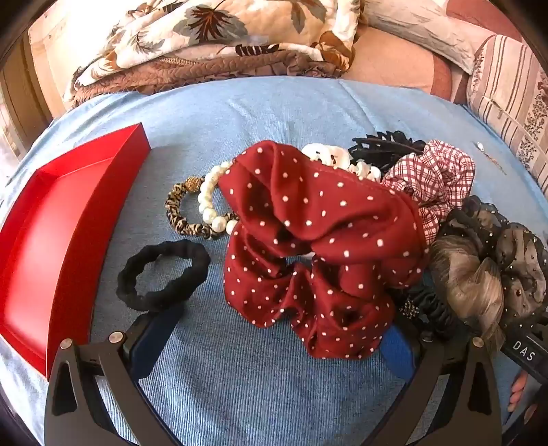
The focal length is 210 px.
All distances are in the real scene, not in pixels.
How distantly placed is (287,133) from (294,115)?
0.146 feet

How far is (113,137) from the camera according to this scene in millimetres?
164

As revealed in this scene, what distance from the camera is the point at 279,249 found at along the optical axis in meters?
0.075

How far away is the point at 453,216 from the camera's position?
0.096 meters

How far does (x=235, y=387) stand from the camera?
0.079 m

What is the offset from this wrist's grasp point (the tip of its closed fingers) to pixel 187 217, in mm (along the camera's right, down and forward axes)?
(-57, -43, 3)

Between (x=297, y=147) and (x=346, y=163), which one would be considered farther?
(x=297, y=147)

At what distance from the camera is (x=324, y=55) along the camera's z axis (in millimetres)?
311

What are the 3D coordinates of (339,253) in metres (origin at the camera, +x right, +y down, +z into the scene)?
(0.021, 0.007, 0.064)

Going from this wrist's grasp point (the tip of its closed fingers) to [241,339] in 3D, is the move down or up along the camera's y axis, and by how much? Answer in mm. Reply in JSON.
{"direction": "down", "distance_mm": 20}

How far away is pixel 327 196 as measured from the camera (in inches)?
2.56

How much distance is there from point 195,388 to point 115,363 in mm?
48

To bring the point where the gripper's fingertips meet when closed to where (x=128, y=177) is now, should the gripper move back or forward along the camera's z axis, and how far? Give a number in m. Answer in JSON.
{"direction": "forward", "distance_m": 0.022}

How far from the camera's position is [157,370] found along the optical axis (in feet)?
0.262

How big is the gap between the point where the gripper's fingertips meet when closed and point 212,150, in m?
0.133

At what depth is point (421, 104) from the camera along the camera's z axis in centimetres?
30.2

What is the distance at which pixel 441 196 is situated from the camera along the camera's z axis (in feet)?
0.313

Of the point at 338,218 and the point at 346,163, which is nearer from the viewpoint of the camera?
the point at 338,218

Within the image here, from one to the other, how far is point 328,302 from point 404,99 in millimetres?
450

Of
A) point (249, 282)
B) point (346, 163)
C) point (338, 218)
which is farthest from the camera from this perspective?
point (346, 163)

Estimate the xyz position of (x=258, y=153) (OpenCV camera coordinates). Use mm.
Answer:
(-5, -27, 72)

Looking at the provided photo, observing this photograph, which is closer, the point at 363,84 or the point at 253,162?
the point at 253,162

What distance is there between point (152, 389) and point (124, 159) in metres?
0.177

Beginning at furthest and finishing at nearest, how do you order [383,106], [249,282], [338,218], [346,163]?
1. [383,106]
2. [346,163]
3. [249,282]
4. [338,218]

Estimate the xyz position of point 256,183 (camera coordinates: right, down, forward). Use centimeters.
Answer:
(-0.6, -1.7, 7.4)

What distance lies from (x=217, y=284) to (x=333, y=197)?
80 mm

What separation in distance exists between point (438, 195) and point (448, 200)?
0.037 feet
